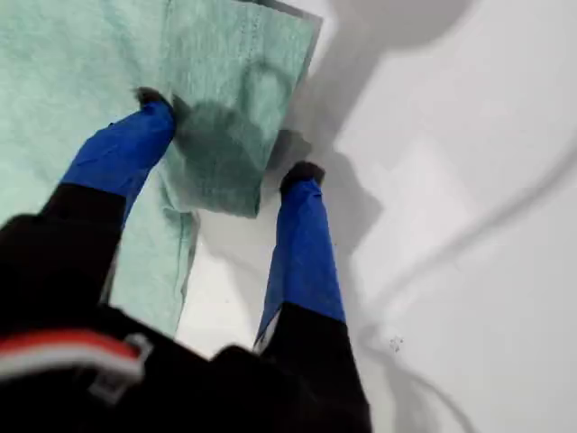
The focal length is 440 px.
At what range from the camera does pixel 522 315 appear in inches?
7.35

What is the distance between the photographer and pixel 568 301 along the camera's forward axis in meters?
0.178

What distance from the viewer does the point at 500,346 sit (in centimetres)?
19.4

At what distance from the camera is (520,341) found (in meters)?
0.190

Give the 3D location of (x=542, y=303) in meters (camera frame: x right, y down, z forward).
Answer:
(0.105, 0.036, 0.182)

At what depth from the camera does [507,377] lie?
19.6 cm

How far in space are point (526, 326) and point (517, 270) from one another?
2.5 cm

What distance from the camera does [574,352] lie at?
0.182 m

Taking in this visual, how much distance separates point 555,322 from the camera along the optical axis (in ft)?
0.597

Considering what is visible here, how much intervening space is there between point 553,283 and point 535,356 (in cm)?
3.4

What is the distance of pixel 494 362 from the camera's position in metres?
0.197

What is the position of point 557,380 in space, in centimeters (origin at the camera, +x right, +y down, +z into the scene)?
(11.4, 6.9, 18.8)

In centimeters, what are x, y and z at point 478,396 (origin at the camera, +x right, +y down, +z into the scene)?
(8.8, 8.2, 20.5)

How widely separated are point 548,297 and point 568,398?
46mm

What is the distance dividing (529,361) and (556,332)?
18mm

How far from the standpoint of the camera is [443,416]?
8.44 inches
